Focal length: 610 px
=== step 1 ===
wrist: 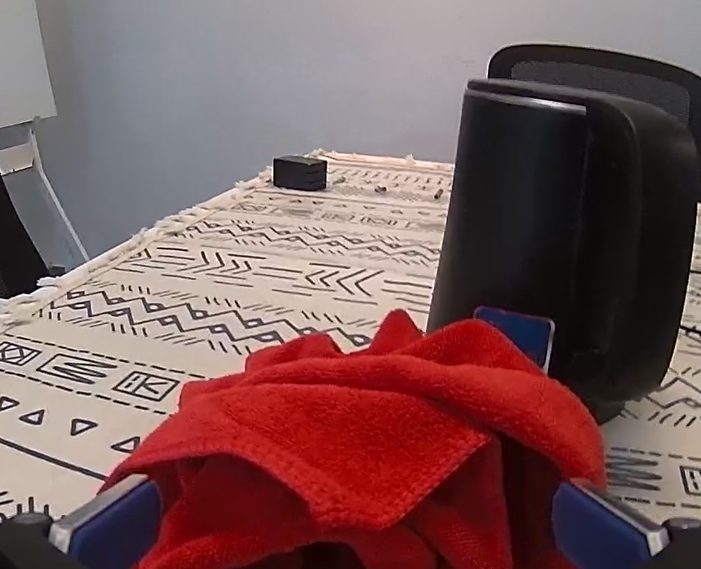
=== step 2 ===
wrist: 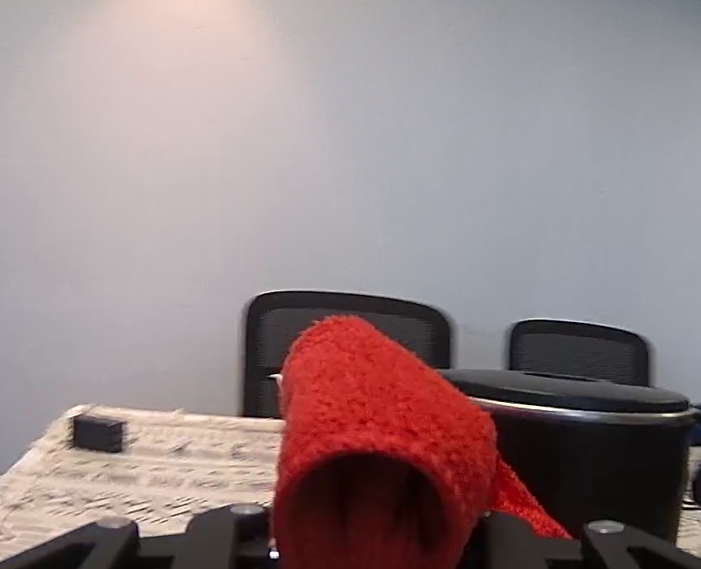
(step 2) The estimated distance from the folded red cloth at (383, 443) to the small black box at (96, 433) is 740 millimeters.
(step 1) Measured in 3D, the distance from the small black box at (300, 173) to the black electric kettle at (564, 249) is 573 millimeters.
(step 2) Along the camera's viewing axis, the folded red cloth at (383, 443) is 87 millimeters out.
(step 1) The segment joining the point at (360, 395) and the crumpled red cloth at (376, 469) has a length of 24 millimeters.
